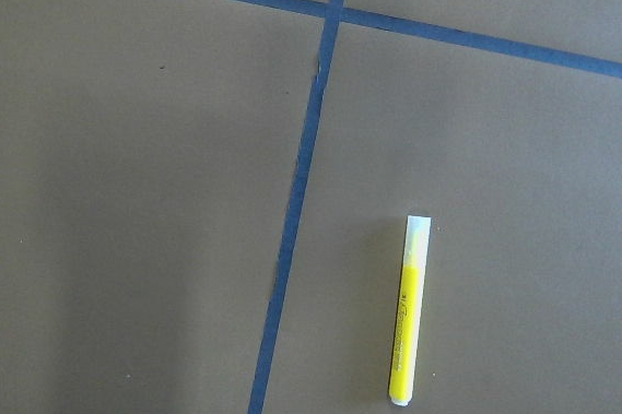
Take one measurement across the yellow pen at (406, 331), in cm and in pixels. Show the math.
Real span ≈ 13.3 cm
Edge pixels: (399, 404), (418, 216)
Span in the image = √((418 - 399)² + (404 - 216)²) = 189 px
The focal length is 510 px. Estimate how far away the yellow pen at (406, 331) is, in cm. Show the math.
Depth = focal length · real span / span in the image = 510 · 13.3 / 189 = 35.9 cm
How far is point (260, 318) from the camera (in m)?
0.358
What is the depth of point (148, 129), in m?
0.352
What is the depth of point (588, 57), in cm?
35.4
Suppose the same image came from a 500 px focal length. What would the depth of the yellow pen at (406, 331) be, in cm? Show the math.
Depth = focal length · real span / span in the image = 500 · 13.3 / 189 = 35.2 cm
